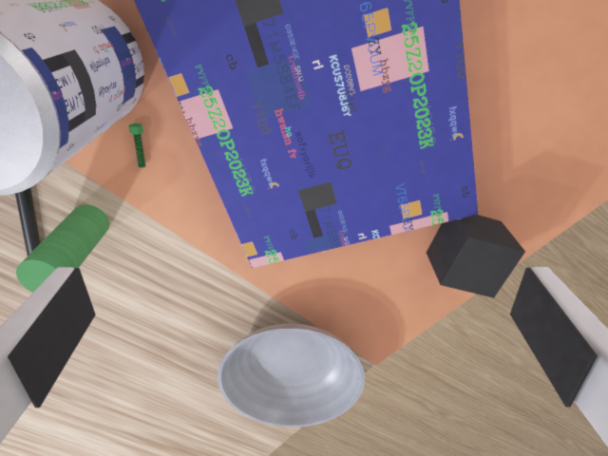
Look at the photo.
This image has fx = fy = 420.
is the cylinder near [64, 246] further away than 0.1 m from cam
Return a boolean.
true
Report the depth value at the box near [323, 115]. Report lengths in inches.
9.7 in.
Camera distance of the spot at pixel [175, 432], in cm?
Looks like 44.1 cm.
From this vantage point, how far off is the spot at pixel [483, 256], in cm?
27.3 cm, roughly.
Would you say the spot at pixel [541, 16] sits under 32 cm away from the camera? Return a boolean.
true
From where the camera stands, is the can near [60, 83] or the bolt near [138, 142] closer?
That would be the can.
